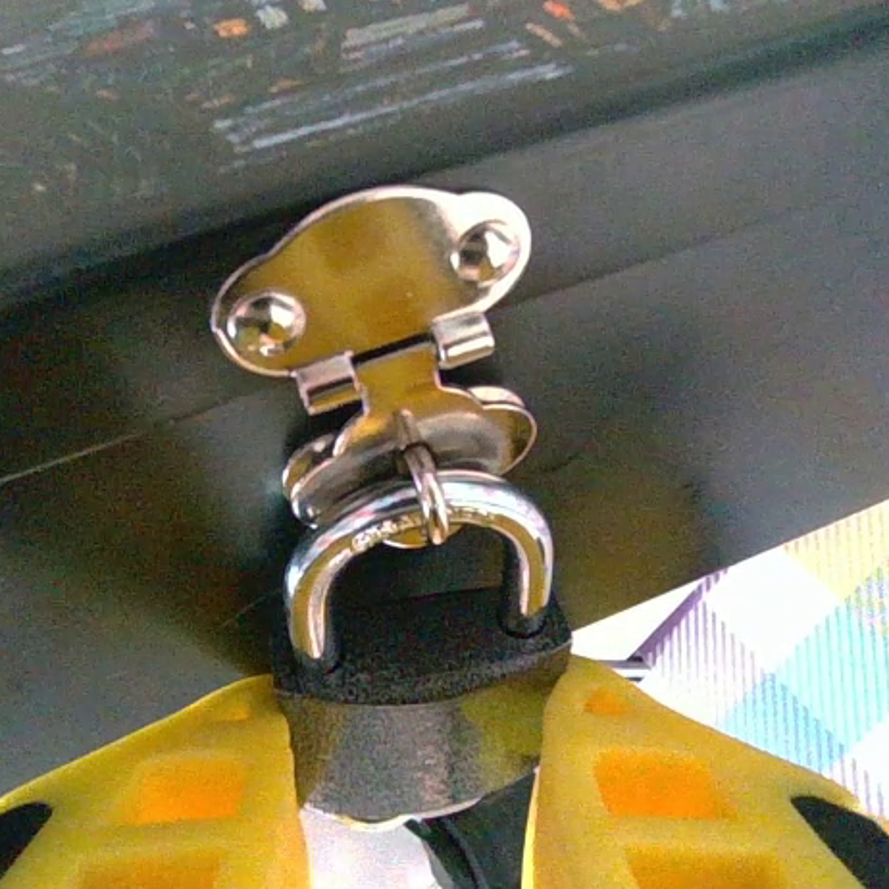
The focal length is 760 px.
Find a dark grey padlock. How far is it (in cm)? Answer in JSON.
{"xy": [414, 714], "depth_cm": 7.9}
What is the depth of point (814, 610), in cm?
68.0
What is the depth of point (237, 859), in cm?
5.8
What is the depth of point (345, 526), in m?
0.068
